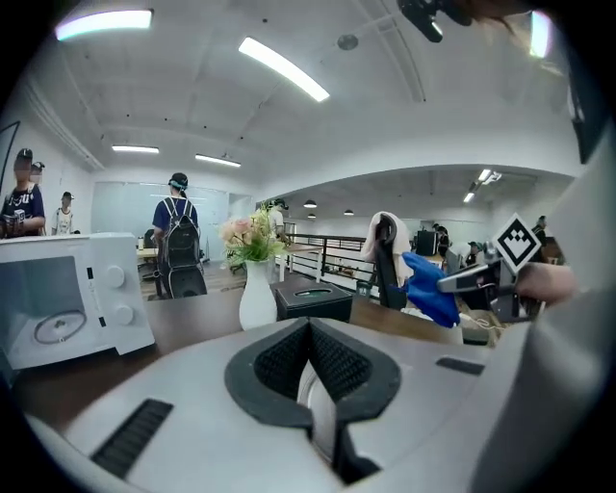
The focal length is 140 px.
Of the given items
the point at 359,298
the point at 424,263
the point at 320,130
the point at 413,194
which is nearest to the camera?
the point at 424,263

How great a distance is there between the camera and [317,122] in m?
2.872

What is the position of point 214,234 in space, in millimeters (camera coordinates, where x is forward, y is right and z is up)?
(4190, -2979, 383)

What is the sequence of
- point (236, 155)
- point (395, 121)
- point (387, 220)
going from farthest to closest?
point (236, 155), point (395, 121), point (387, 220)

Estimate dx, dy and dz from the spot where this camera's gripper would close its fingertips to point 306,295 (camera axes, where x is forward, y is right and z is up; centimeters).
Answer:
(29.9, -1.0, -8.8)

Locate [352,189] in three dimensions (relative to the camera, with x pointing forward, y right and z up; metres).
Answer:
(4.354, 1.457, 1.831)

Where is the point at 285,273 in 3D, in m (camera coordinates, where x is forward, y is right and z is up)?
(3.596, -0.549, -0.696)

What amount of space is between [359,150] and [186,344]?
10.699 ft

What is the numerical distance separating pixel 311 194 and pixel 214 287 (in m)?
4.457

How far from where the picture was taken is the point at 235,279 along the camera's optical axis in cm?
316.5

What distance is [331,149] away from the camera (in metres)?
2.831

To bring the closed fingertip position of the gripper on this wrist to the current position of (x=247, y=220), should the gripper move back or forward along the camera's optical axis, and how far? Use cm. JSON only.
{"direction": "forward", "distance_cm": 17.6}

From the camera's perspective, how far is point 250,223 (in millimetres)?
288

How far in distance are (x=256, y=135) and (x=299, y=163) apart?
1.514 m

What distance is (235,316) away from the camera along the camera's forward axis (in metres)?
0.417

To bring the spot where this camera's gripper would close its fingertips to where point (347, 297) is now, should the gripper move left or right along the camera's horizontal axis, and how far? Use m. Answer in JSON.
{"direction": "right", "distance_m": 0.112}

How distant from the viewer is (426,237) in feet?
7.755

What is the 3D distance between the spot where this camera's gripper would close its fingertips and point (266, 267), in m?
0.267

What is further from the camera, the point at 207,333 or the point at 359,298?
the point at 359,298

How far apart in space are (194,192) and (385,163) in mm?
5081

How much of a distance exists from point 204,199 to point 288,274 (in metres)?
3.569

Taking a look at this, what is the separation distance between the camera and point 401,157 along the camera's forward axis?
1.895 m

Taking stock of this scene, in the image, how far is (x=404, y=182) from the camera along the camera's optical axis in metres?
3.410

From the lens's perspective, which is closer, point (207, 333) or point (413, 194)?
point (207, 333)

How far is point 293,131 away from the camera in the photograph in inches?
127.02

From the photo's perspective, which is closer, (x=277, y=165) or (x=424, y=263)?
(x=424, y=263)

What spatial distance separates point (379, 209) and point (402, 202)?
70.6cm
